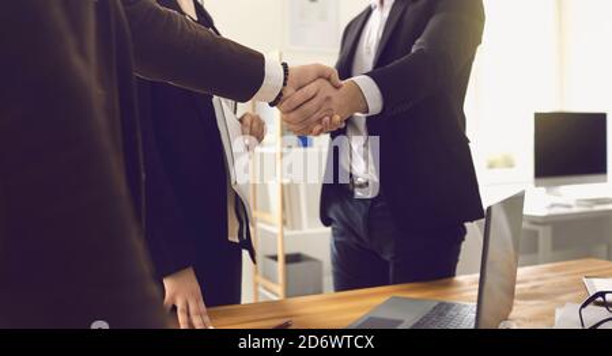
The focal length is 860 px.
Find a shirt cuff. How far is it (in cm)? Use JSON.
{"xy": [271, 82], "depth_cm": 213.4}
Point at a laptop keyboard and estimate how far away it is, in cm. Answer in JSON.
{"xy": [448, 317], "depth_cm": 183.3}
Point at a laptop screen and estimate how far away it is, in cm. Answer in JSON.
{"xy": [499, 261], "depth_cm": 165.3}
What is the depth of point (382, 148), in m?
2.33
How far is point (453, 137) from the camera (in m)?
2.30
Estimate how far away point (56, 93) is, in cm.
125.5
